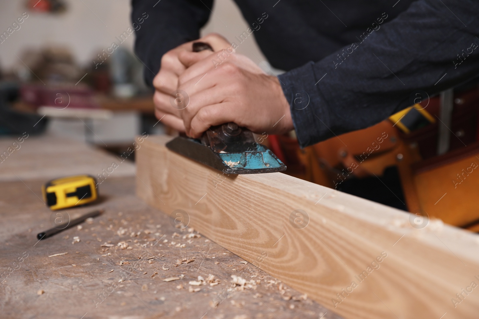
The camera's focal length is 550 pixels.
Operator: Tell me the distance from the viewpoint to the pencil. Report lengths in millimetres. Roughly is fine. Answer in a sentence.
Robot: The pencil is at a depth of 751mm.
Operator: By what amount is point (274, 230) deeper than point (384, 235)? Report lengths in millimetres. Roughly is fine. Answer in a sentence.
Robot: The additional distance from the camera to point (274, 230), beyond point (384, 235), is 103mm.
Operator: The hand plane and the yellow tape measure located at (70, 192): which one is nearer to the camera? Answer in a sentence.
Robot: The nearer to the camera, of the hand plane and the yellow tape measure located at (70, 192), is the hand plane.
Operator: From where this photo was taken, how far away is point (266, 116)? Report lengths in millimetres. Roughly is fine. Answer in a sentence.
Robot: The distance between the camera and point (266, 116) comes out to 712mm.
Operator: Measure the yellow tape measure located at (70, 192) to the pencil located at (68, 224), straight line. Report lengths in millimetres. Roughly is fine. Answer in a sentence.
Robot: Measured in 3D, the distance from the yellow tape measure located at (70, 192) to the pencil located at (68, 224) is 86mm.
Operator: What depth would a depth sensor at the camera report for point (379, 66)? Report lengths in millimetres. Roughly is fine. Answer in a sentence.
Robot: Point (379, 66) lies at roughly 694mm from the camera.
